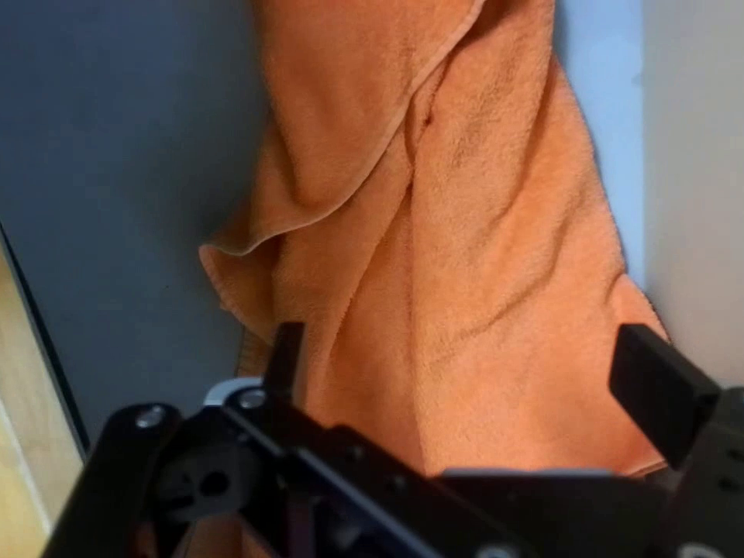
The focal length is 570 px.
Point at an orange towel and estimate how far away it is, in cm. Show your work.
Location: (493, 232)
Endpoints: (217, 237), (618, 237)
Apparent size = 618 - 217 = 401 px
Actual size ~ 25.4 cm
Depth = focal length * actual size / apparent size = 570 * 25.4 / 401 = 36.1 cm
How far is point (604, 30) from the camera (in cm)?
32.5
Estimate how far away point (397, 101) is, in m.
0.311
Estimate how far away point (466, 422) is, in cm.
33.7
